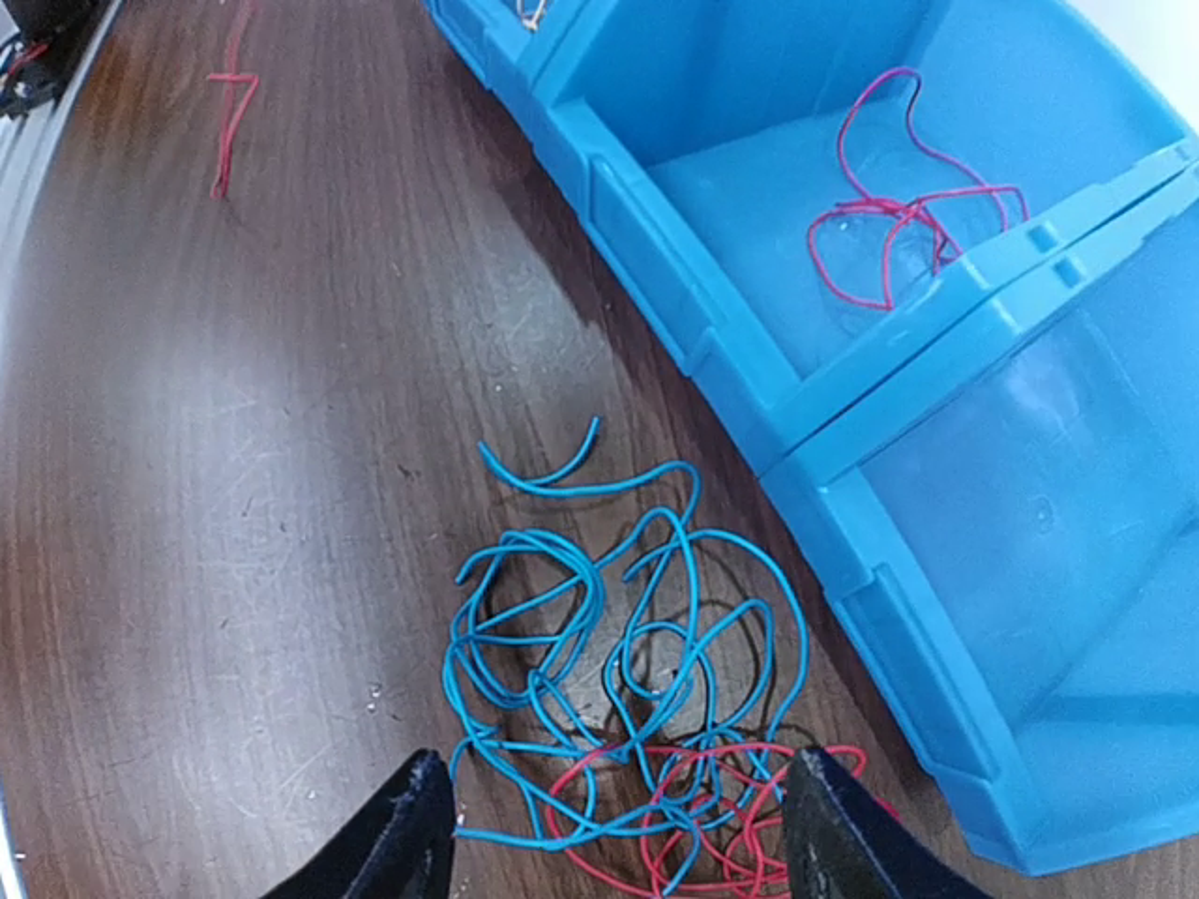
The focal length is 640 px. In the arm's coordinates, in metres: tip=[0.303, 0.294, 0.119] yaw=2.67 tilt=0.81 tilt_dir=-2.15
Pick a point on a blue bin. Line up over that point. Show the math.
Blue bin: at (684, 120)
Going straight down, the gripper lands at: (584, 741)
Gap right in the image ≈ 0.041 m
Gap up in the image ≈ 0.234 m
Image right, in the arm's axes = (cos(yaw), sin(yaw)) = (cos(2.67), sin(2.67)) = (-0.891, 0.454)
Image up, in the arm's axes = (-sin(yaw), cos(yaw)) = (-0.454, -0.891)
Move = gap right × image right + gap up × image up = 0.041 × (-0.891, 0.454) + 0.234 × (-0.454, -0.891) = (-0.143, -0.190) m
New position = tip + move = (0.303, 0.294) + (-0.143, -0.190) = (0.160, 0.104) m
Length of the move = √((-0.143)² + (-0.190)²) = 0.238 m
Already lined up (within 0.02 m)? 0.238 ≥ 0.02, so no
